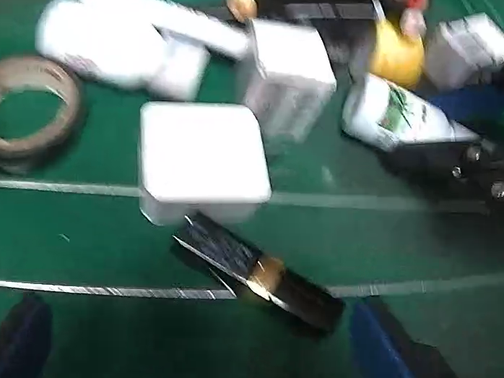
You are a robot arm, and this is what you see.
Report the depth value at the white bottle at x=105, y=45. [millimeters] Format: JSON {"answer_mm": 194}
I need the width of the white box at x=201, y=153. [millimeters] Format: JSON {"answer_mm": 52}
